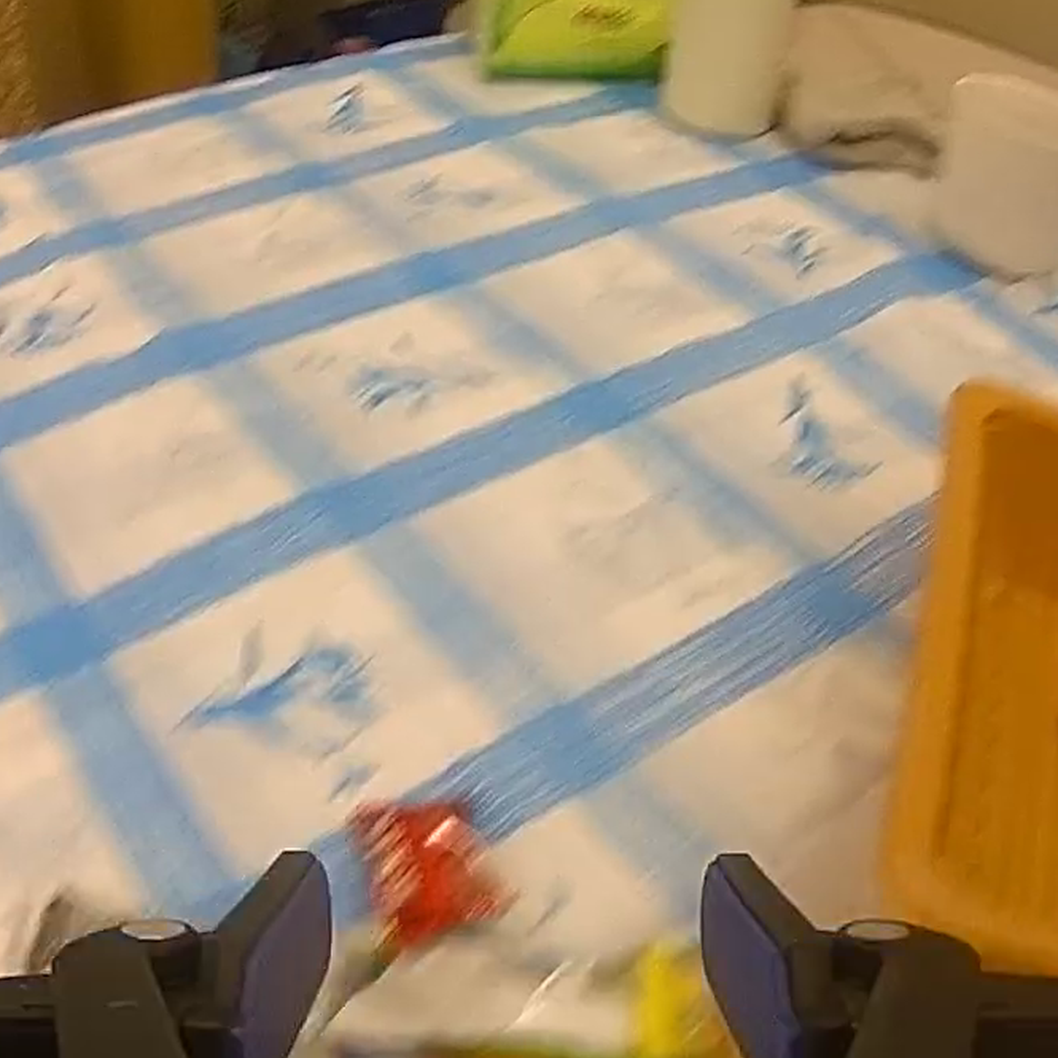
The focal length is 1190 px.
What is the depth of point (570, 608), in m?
0.38
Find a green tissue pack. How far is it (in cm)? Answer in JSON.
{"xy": [567, 5], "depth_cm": 64.9}
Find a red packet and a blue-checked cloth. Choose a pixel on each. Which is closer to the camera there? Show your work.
Red packet: at (427, 864), depth ≈ 29.2 cm
Blue-checked cloth: at (73, 474), depth ≈ 40.6 cm
Depths: 29.2 < 40.6
Answer: red packet
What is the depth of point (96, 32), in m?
1.27
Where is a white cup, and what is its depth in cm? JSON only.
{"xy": [1020, 172], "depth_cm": 51.6}
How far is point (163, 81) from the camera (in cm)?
113.3
